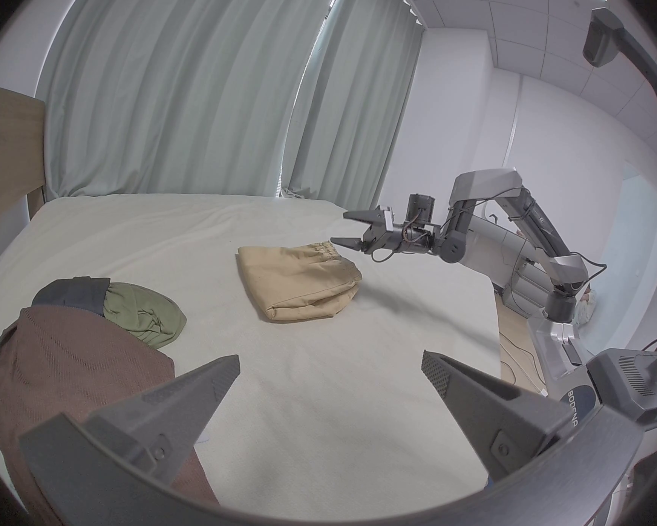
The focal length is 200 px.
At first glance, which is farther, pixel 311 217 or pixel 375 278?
pixel 311 217

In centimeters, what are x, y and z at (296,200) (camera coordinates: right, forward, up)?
(-23.5, 139.7, 46.2)

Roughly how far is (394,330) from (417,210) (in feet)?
0.815

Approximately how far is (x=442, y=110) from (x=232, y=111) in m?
2.072

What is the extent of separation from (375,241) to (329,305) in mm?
157

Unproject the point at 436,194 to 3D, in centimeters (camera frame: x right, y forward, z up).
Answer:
(116.4, 186.7, 73.0)

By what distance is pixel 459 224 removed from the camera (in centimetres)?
34.6

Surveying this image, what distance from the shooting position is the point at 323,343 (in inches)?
12.31

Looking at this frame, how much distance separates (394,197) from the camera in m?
2.122

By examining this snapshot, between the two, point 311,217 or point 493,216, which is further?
point 493,216

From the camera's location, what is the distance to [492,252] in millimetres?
2005

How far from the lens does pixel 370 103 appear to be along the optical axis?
57.41 inches

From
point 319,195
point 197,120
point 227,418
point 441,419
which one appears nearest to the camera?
point 227,418

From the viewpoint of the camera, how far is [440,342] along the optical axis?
37.8 cm

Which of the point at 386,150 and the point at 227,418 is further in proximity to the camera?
the point at 386,150

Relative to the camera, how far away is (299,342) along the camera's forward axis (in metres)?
0.302

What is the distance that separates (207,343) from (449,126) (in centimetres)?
253.3

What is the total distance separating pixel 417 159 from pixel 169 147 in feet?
7.224

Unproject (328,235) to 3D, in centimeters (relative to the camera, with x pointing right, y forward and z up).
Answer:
(0.0, 81.5, 11.5)

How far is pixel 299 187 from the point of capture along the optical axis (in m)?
1.469

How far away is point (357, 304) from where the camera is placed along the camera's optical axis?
1.430 ft

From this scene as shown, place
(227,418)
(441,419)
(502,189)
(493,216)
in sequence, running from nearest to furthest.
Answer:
(227,418) → (441,419) → (502,189) → (493,216)

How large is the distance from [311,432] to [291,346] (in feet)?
0.432
